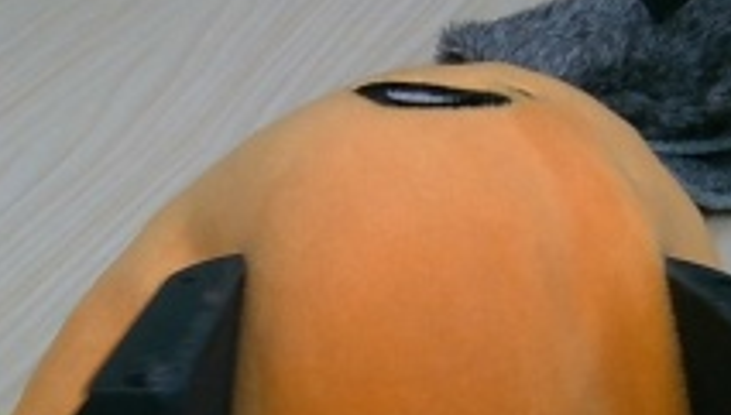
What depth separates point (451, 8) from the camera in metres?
0.355

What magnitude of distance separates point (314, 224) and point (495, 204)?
0.070 ft

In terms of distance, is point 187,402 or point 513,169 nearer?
point 187,402

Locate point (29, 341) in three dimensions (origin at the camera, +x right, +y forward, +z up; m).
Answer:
(-0.103, 0.227, -0.041)

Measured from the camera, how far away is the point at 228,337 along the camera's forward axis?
8.2 cm

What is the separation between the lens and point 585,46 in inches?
10.43

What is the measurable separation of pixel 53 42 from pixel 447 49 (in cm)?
19.9

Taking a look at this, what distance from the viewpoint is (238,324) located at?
0.284 feet

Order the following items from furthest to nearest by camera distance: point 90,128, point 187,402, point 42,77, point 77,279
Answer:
point 42,77 > point 90,128 > point 77,279 > point 187,402

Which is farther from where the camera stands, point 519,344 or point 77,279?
point 77,279

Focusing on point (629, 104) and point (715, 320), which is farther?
point (629, 104)

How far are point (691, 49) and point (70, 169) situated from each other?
9.06 inches

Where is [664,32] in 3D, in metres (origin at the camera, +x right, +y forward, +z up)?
(0.103, 0.258, 0.060)

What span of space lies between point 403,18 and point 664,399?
288mm

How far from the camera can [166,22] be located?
370 millimetres

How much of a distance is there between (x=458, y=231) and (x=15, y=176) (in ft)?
0.824

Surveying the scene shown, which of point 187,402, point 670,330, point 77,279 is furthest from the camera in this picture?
point 77,279

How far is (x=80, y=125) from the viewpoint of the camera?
312mm

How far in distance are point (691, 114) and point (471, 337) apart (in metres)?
0.196

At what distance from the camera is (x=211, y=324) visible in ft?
0.253

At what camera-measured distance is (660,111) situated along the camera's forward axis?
253mm

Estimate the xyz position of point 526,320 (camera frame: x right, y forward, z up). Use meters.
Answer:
(0.018, 0.082, -0.013)

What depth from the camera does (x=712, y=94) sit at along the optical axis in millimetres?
244
